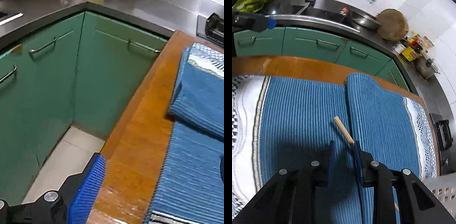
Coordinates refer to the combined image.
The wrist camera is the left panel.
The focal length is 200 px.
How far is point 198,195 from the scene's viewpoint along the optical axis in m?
0.196

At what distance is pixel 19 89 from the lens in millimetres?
555

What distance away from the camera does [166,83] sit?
0.348 metres

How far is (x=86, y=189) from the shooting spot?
0.092 metres

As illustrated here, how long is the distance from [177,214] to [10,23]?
548 millimetres

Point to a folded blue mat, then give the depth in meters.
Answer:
(219, 103), 0.320 meters

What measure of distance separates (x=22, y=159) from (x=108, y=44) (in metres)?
0.570

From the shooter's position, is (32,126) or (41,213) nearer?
(41,213)

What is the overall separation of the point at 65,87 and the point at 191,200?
2.559 ft

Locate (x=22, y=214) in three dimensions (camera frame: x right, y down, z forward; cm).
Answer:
(-4.3, 4.5, 7.5)

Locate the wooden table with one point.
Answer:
(139,135)

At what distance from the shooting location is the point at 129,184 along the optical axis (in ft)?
0.662

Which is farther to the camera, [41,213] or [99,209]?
[99,209]

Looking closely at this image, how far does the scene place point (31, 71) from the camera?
1.913ft

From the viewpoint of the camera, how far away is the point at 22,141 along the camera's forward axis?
688mm

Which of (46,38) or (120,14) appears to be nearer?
(46,38)

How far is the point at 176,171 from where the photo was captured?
0.709 feet

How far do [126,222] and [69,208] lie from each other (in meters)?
0.118

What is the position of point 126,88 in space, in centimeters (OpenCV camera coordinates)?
(6.4, -10.2, 87.5)
